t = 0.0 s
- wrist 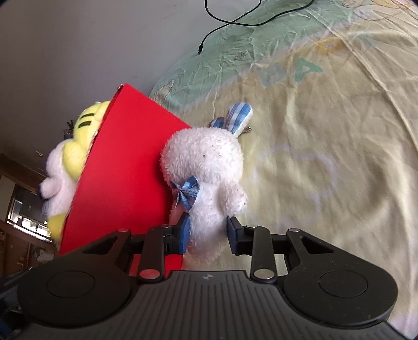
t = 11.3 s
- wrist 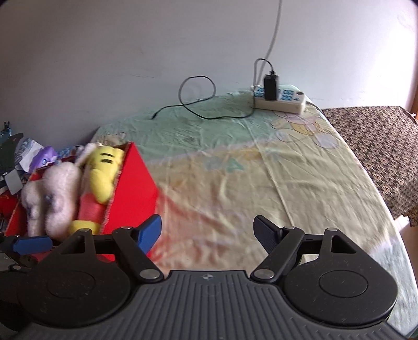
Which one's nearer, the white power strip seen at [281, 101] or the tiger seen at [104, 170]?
The tiger
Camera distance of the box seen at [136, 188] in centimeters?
28.2 cm
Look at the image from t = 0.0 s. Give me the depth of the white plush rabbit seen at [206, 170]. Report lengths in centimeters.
13.5 cm
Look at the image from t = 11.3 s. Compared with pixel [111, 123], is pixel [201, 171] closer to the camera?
Yes
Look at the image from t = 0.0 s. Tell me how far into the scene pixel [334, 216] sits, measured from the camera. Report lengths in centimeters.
10.4 cm
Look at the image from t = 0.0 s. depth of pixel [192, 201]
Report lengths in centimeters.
13.4 cm
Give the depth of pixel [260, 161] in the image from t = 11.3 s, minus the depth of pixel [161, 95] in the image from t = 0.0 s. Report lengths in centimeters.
-9.3 cm
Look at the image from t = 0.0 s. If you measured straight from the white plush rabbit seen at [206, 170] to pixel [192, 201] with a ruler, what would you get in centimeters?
2.3 cm
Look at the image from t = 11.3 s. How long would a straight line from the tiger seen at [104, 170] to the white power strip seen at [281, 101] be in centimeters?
45.0 cm
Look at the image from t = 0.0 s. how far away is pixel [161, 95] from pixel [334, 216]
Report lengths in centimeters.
50.0 cm
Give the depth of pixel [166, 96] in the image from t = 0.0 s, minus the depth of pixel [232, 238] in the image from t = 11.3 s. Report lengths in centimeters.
15.5 cm
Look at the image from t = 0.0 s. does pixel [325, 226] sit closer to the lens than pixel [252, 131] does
Yes
